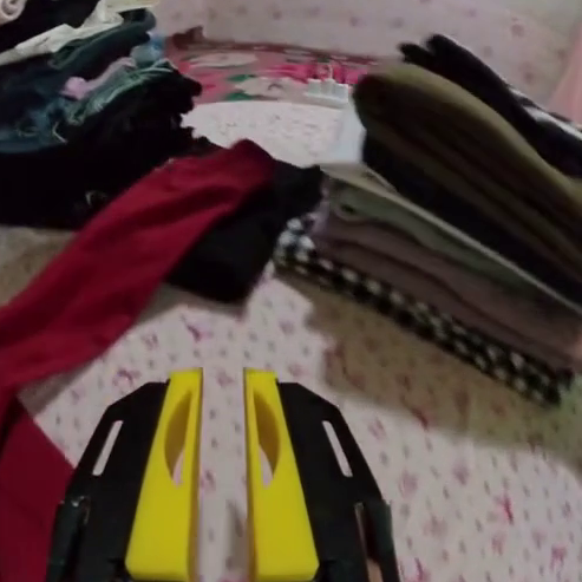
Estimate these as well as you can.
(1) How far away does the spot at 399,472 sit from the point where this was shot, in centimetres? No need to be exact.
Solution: 28 centimetres
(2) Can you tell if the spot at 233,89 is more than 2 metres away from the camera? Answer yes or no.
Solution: no
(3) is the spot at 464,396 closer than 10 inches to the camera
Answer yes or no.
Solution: no
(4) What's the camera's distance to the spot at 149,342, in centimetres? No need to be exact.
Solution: 35 centimetres
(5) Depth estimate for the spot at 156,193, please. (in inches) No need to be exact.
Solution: 15 inches
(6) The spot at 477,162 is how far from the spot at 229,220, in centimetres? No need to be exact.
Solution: 27 centimetres
